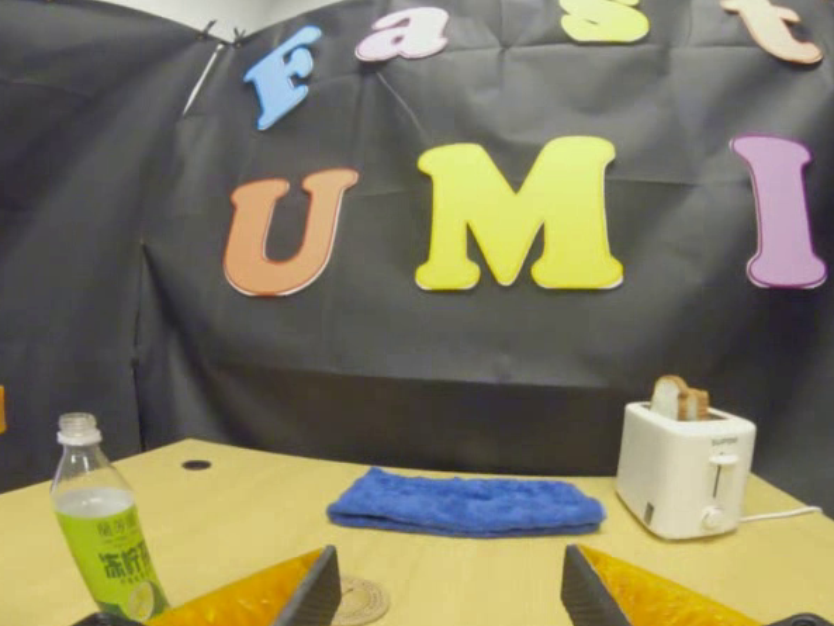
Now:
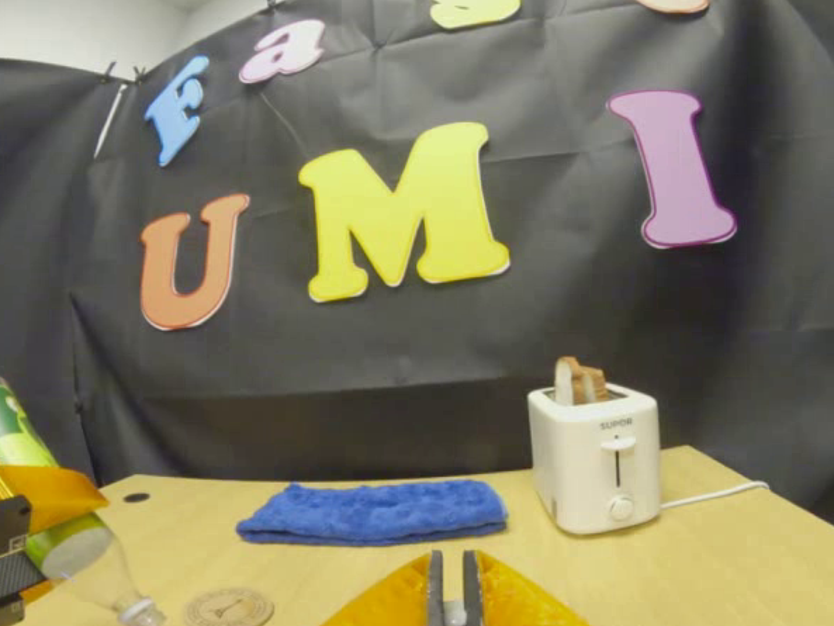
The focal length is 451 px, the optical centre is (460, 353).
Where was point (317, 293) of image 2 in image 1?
[424, 280]
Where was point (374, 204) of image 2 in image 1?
[495, 202]
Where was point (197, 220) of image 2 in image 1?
[297, 189]
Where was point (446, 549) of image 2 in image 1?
[546, 545]
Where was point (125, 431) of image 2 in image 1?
[182, 392]
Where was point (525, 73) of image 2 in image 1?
[649, 98]
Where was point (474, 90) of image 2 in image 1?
[600, 106]
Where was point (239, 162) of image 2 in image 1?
[349, 138]
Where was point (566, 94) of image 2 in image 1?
[688, 126]
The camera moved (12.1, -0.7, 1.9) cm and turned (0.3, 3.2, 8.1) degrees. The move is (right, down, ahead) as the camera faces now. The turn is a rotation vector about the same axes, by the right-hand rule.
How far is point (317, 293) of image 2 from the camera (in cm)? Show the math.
In image 1: (424, 280)
Lens distortion: too large to triangulate
Depth ≈ 72.7 cm
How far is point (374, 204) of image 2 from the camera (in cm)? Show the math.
In image 1: (495, 202)
Lens distortion: too large to triangulate
Depth ≈ 70.8 cm
